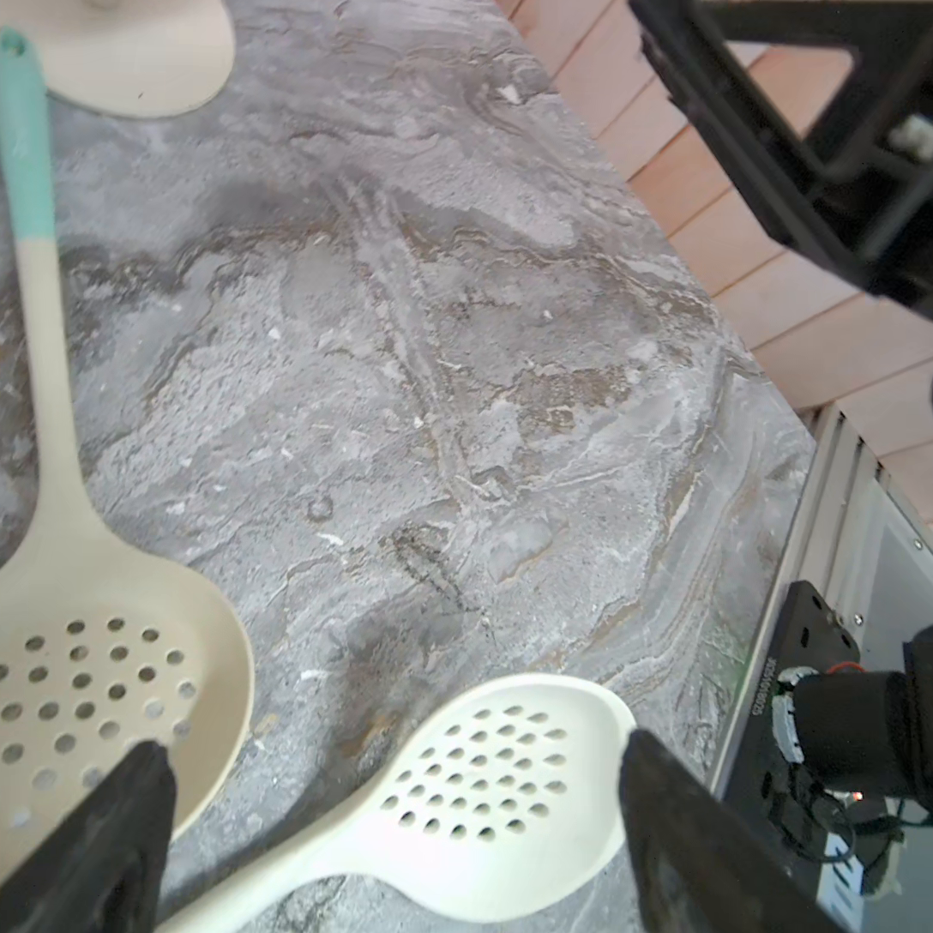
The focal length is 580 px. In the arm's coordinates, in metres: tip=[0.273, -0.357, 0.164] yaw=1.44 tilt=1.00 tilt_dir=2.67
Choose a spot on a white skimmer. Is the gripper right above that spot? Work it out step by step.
White skimmer: pixel (481, 779)
Going straight down, the gripper lands at: (227, 744)
Offset right in the picture: about 0.105 m
Offset up in the picture: about -0.013 m
Picture right, in the arm's axes = (cos(yaw), sin(yaw)) = (cos(1.44), sin(1.44)) = (0.130, 0.991)
Picture up, in the arm's axes = (-sin(yaw), cos(yaw)) = (-0.991, 0.130)
Move = offset right * picture right + offset up * picture up = 0.105 * (0.130, 0.991) + (-0.013) * (-0.991, 0.130) = (0.027, 0.102) m
New position = tip + move = (0.273, -0.357) + (0.027, 0.102) = (0.300, -0.255) m
Length of the move = sqrt(0.027^2 + 0.102^2) = 0.106 m
Lined up (within 0.02 m)? 0.106 >= 0.02, so no
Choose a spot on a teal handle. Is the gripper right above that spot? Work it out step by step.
Teal handle: pixel (29, 157)
Going straight down, the gripper lands at: (227, 744)
Offset right in the picture: about -0.106 m
Offset up in the picture: about 0.203 m
Picture right, in the arm's axes = (cos(yaw), sin(yaw)) = (cos(1.44), sin(1.44)) = (0.130, 0.991)
Picture up, in the arm's axes = (-sin(yaw), cos(yaw)) = (-0.991, 0.130)
Move = offset right * picture right + offset up * picture up = -0.106 * (0.130, 0.991) + 0.203 * (-0.991, 0.130) = (-0.215, -0.079) m
New position = tip + move = (0.273, -0.357) + (-0.215, -0.079) = (0.058, -0.436) m
Length of the move = sqrt((-0.215)^2 + (-0.079)^2) = 0.229 m
Lined up (within 0.02 m)? 0.229 >= 0.02, so no
